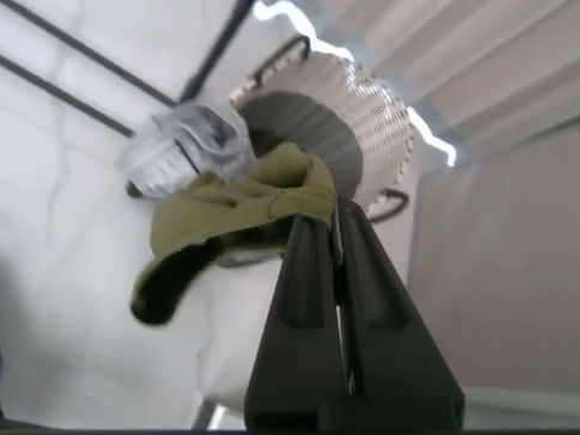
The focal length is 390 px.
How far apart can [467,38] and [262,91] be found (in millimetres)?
874

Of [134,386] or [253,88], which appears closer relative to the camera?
[253,88]

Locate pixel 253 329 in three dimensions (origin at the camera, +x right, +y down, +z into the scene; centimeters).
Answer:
(-9.4, 28.6, 100.4)

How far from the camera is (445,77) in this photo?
1364mm

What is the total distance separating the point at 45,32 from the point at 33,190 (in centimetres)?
39.9

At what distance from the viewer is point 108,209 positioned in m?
0.899

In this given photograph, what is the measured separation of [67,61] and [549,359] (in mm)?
1325

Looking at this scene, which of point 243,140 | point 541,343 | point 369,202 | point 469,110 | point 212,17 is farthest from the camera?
point 469,110

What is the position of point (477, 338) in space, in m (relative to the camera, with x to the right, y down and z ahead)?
(0.499, 0.322, 1.024)

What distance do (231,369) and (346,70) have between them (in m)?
0.734

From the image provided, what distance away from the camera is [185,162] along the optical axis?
54.4 centimetres

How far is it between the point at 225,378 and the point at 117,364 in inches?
9.75

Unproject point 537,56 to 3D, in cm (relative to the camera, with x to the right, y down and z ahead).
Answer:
(77.9, -50.8, 120.6)

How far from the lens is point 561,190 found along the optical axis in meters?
1.101

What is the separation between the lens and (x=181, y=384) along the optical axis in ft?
2.904

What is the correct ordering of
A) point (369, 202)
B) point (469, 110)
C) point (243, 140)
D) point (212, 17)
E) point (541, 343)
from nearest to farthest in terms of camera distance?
1. point (243, 140)
2. point (369, 202)
3. point (541, 343)
4. point (212, 17)
5. point (469, 110)

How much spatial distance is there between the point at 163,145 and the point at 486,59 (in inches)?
46.49

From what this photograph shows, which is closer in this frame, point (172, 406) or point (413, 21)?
point (172, 406)

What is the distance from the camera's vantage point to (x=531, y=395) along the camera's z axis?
0.850m

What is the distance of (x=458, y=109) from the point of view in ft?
4.816

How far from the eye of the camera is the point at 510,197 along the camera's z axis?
1219mm

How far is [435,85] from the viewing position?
4.587 feet

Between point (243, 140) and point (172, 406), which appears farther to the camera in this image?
point (172, 406)
